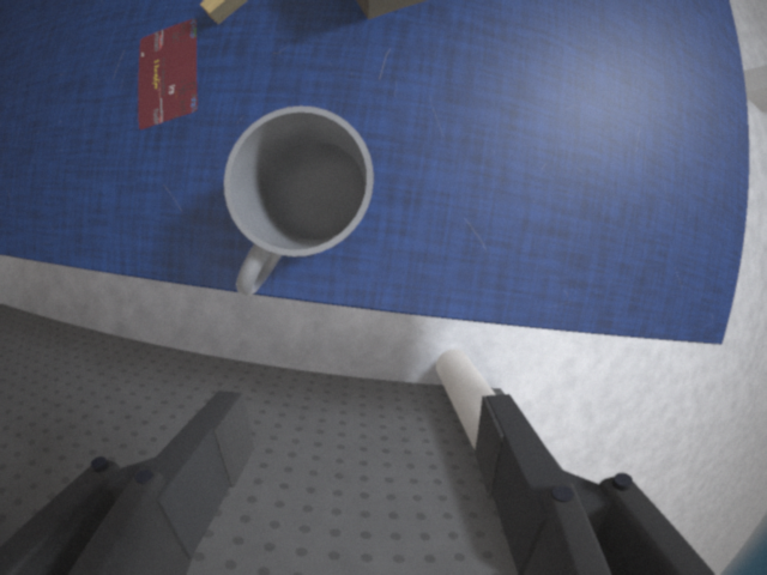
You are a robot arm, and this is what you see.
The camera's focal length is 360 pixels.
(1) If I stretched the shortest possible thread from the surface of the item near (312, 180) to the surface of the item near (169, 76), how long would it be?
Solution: 0.077 meters.
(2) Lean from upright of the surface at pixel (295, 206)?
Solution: 90°.
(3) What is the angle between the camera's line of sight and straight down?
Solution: 12°.
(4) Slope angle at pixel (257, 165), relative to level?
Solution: 90°.
